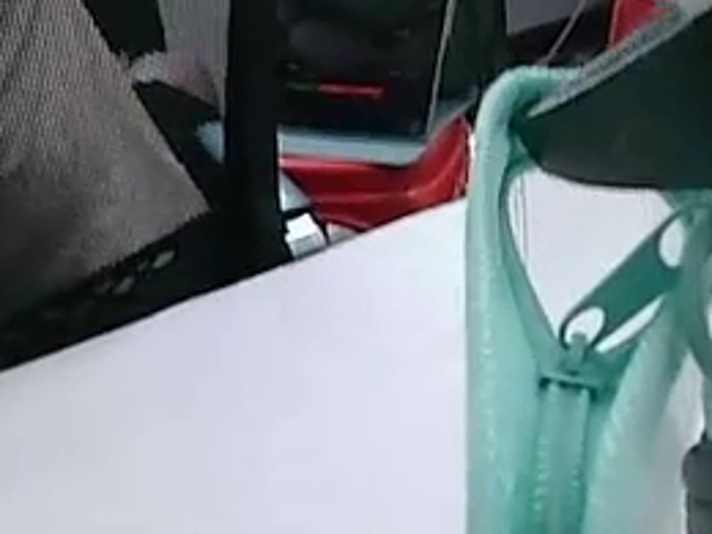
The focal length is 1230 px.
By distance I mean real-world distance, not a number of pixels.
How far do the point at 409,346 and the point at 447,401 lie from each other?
3.8 centimetres

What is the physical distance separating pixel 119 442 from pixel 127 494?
0.032 meters

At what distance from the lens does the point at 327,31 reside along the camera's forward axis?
5.118 ft

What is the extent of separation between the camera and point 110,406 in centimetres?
48.7

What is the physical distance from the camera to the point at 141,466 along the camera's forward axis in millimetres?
453

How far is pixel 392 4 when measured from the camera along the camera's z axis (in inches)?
60.14

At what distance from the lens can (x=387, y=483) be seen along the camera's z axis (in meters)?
0.422

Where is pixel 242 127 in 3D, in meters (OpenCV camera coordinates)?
(-0.075, -0.092, 0.825)

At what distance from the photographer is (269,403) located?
1.542ft

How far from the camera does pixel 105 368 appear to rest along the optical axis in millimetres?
511

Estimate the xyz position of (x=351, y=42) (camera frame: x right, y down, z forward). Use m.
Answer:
(-0.006, -0.275, 1.550)

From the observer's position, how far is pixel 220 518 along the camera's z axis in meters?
0.421

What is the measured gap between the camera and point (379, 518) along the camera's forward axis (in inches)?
16.03

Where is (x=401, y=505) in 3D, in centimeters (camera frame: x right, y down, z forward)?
(1.5, 8.0, 41.2)
